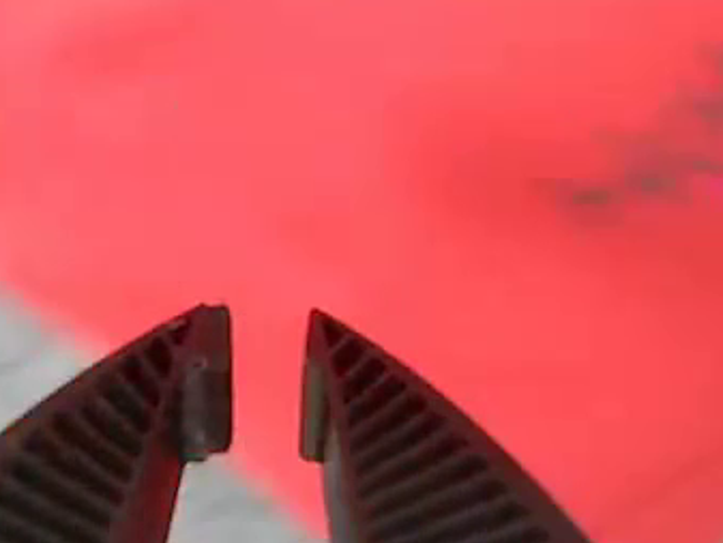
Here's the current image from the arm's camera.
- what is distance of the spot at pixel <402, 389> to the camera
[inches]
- 4.5in
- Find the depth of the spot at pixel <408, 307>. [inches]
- 7.8in
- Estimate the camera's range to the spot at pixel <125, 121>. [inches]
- 6.9in
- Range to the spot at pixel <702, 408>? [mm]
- 212mm
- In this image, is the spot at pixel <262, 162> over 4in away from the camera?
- yep
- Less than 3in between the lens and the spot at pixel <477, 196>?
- nope
